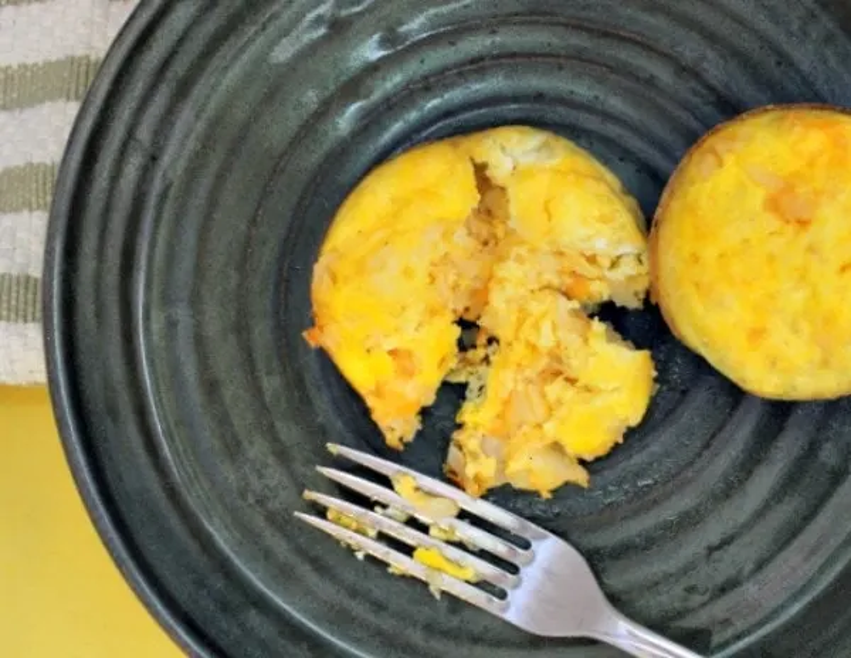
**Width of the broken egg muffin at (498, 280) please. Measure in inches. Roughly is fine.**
3in

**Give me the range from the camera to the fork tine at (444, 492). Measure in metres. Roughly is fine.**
0.36m

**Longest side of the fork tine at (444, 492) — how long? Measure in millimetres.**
53mm

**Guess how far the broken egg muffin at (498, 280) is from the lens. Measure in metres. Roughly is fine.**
0.36m

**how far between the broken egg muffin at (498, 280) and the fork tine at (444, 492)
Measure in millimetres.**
49mm

